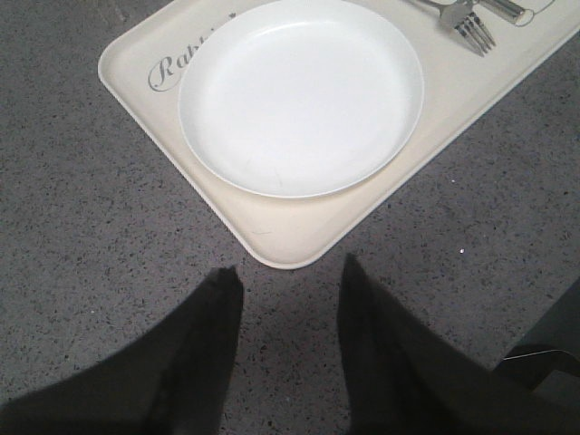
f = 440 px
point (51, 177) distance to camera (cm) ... 35.5
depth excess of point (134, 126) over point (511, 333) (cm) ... 10.2
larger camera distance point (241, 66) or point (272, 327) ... point (241, 66)
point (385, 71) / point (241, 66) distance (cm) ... 11.9
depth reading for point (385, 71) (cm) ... 35.2
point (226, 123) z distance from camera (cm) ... 35.1
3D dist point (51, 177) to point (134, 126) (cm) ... 7.5
